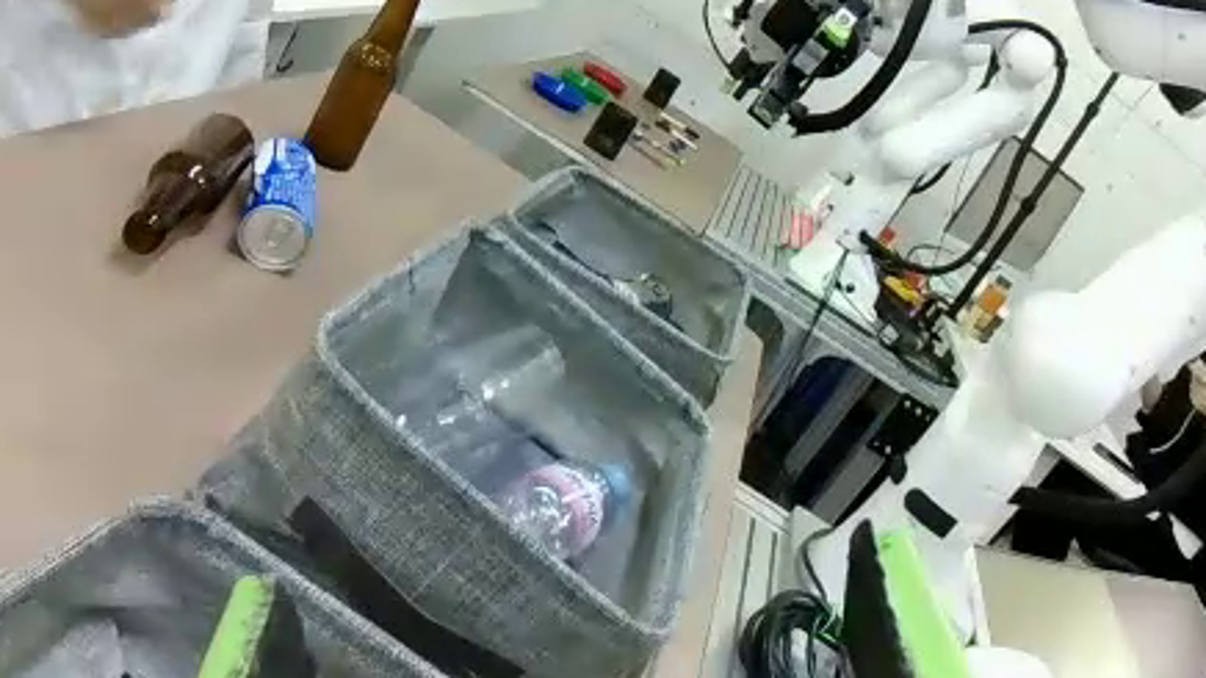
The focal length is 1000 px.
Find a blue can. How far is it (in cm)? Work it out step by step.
Position in the image: (280, 203)
Edges: (247, 197), (316, 214)
Size in the image = √((316 − 247)² + (214 − 197)²) = 71 px
True size ≈ 5.2 cm
Distance = focal length × true size ÷ size in the image = 1000 × 5.2 ÷ 71 = 73.2 cm
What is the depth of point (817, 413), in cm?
235.5
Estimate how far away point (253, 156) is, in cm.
75.8
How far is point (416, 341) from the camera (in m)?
0.595
